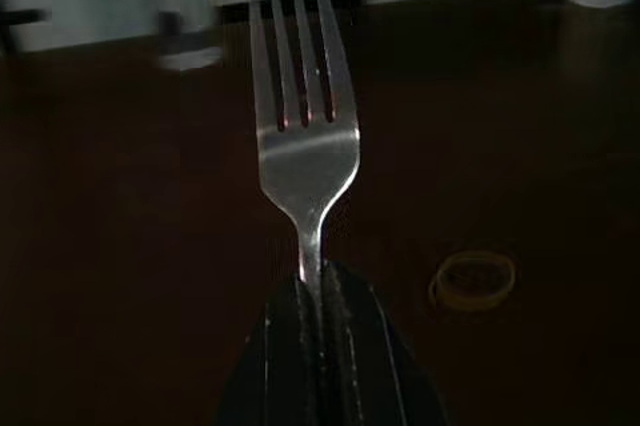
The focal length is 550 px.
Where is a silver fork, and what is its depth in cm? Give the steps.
Position in the image: (308, 151)
Edge pixels: (259, 151), (357, 145)
Span in pixels = sqrt((357 - 259)^2 + (151 - 145)^2) = 98 px
Real span ≈ 2.2 cm
Depth = focal length * real span / span in pixels = 550 * 2.2 / 98 = 12.3 cm
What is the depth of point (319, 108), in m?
0.128
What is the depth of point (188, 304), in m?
0.298
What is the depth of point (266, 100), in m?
0.133
